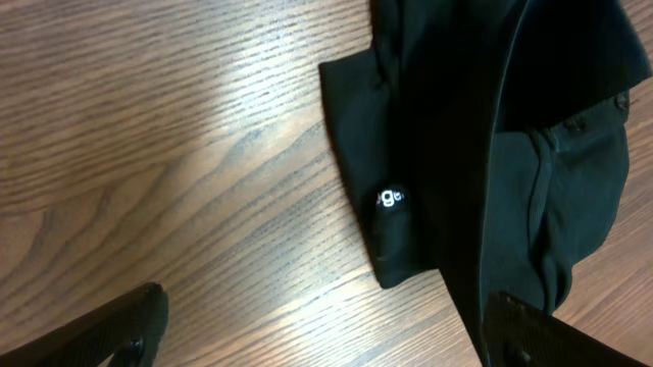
(1) What is the depth gap between the gripper fingertips and the garment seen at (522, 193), along the approach direction only?
Solution: Approx. 15.6 centimetres
(2) Looking down from my wrist, is the garment off to my left? (yes/no)
Solution: No
